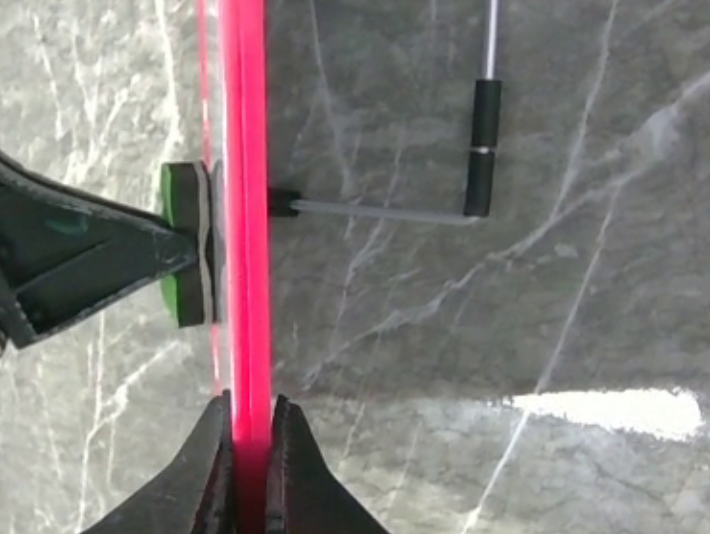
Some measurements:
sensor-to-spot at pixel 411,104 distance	34.0cm
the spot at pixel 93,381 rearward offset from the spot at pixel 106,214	21.8cm
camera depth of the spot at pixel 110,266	31.7cm
